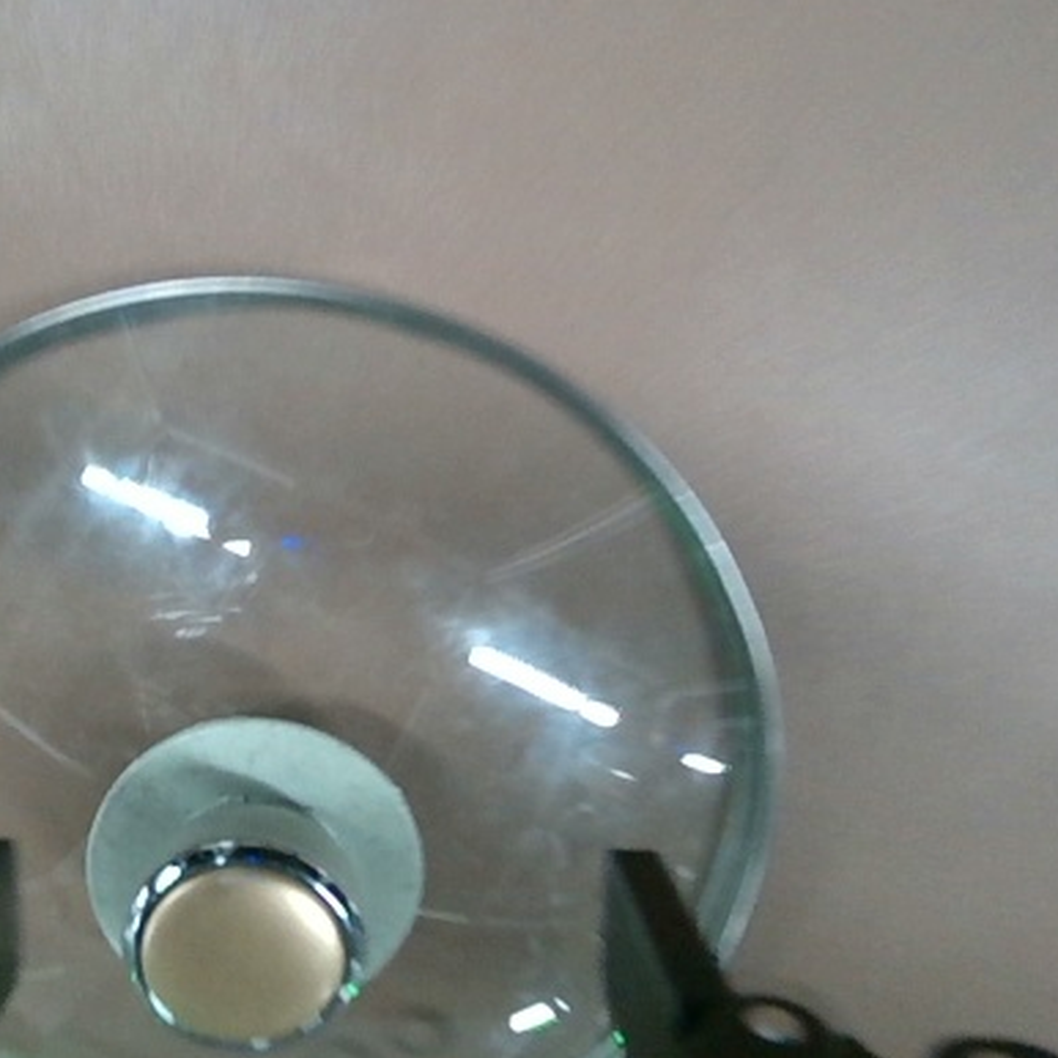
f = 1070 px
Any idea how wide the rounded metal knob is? About 3.8cm across.
